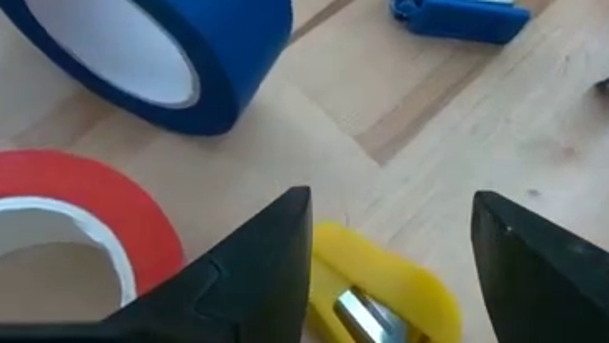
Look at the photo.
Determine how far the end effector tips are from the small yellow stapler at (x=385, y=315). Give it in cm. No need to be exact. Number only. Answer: 2
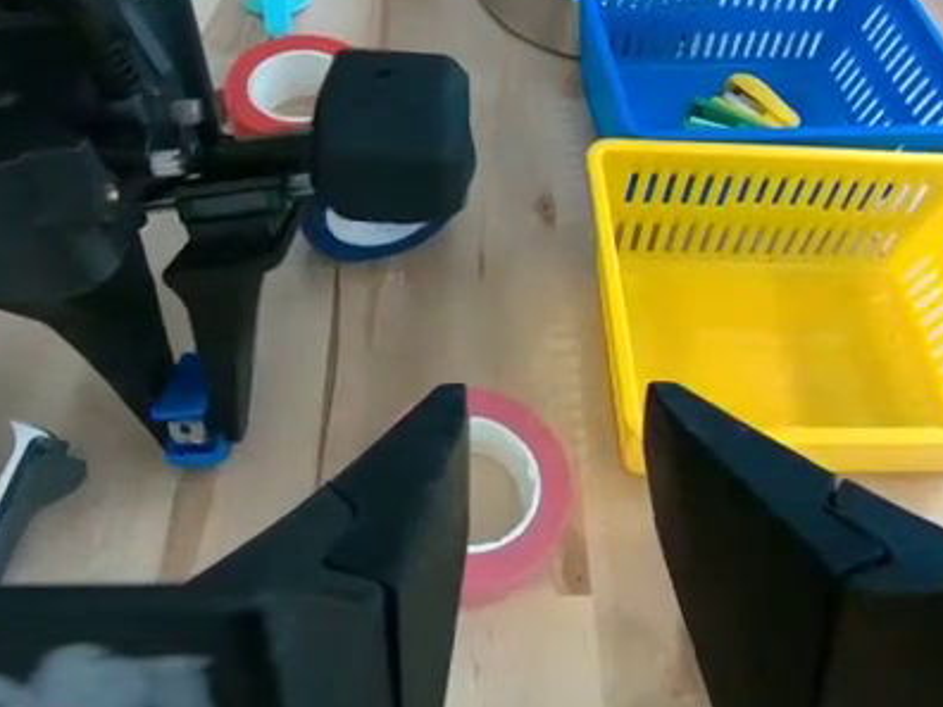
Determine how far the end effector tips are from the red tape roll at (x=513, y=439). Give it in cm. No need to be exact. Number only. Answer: 14
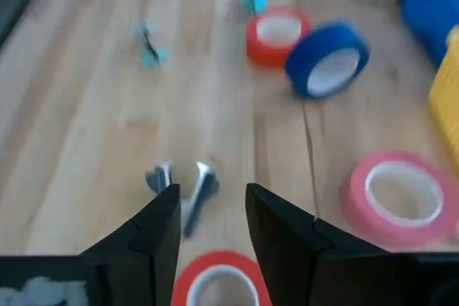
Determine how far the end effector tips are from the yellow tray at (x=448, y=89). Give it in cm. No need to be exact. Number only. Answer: 21
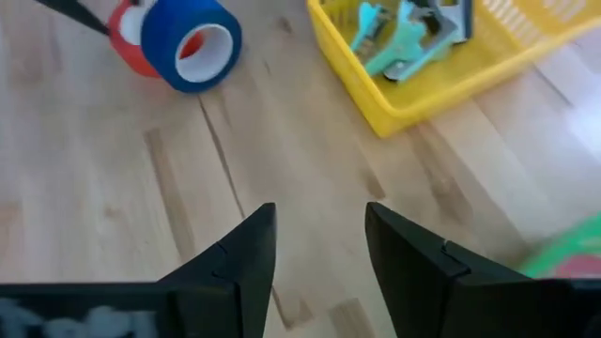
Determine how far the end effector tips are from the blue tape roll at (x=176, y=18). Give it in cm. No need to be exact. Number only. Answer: 15
